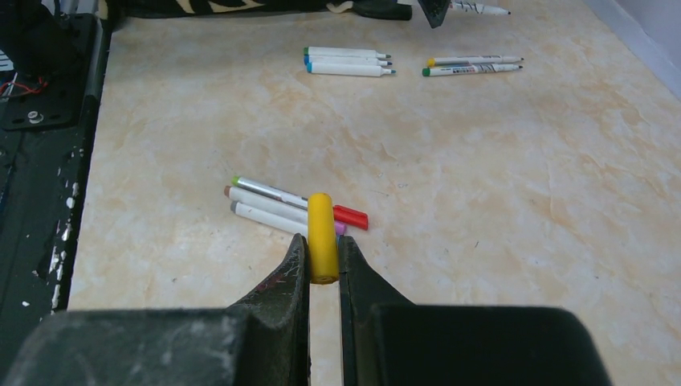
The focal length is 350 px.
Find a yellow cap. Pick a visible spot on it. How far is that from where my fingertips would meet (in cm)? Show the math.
Where the fingertips would meet: at (331, 243), depth ≈ 14.9 cm
Yellow cap: at (323, 233), depth ≈ 13.6 cm
Forward = object depth − fingertip depth = 13.6 − 14.9 = -1.3 cm
Right of the fingertips ≈ -0.3 cm
Down from the fingertips ≈ -0.6 cm
Straight-line distance = √(forward² + right² + down²) = √((-1.3)² + (-0.3)² + (-0.6)²) = 1.5 cm
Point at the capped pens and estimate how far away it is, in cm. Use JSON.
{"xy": [278, 211], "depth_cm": 32.6}
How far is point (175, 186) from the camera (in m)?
0.345
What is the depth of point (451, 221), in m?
0.338
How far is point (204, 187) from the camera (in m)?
0.346
